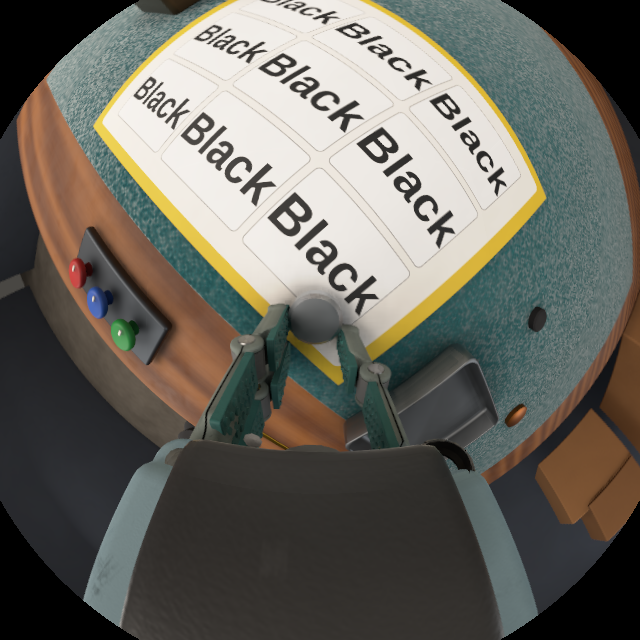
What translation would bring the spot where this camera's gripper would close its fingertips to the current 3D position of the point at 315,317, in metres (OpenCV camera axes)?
(0.001, -0.019, 0.001)

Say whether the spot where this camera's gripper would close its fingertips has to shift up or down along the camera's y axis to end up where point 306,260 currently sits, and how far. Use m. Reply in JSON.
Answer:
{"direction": "up", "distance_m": 0.055}

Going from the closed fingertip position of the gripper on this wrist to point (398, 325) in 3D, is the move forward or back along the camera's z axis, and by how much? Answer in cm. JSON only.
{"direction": "forward", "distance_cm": 2.1}

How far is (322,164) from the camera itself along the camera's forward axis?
0.111 metres

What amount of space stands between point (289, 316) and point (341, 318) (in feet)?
0.104

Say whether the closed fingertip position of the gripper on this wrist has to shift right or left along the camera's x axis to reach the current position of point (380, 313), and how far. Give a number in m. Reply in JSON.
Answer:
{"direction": "right", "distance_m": 0.046}

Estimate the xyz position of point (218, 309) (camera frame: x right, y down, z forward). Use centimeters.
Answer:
(-7.3, -0.8, 14.9)

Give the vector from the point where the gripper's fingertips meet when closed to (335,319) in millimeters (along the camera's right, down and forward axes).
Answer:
(13, -18, 1)

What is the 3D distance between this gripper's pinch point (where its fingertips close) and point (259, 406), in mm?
50

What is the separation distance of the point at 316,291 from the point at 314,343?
0.108 feet

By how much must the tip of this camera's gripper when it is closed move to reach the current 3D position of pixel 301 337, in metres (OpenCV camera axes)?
(-0.008, -0.007, 0.006)

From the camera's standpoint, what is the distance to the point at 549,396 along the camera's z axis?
212mm

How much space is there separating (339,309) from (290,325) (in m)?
0.031

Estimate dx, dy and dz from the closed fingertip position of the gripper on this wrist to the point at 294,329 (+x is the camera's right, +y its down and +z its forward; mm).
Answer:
(-12, -12, 4)

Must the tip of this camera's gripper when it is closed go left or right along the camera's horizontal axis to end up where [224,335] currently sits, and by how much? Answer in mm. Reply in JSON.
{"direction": "left", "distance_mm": 71}

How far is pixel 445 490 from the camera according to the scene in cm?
1.5

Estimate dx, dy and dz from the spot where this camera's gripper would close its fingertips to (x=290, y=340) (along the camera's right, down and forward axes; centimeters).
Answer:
(-1.7, -0.3, 2.4)

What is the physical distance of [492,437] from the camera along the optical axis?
0.230m

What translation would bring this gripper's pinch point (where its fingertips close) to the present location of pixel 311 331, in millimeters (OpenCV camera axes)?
(-1, -11, 4)

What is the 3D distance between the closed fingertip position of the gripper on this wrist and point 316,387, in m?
0.058
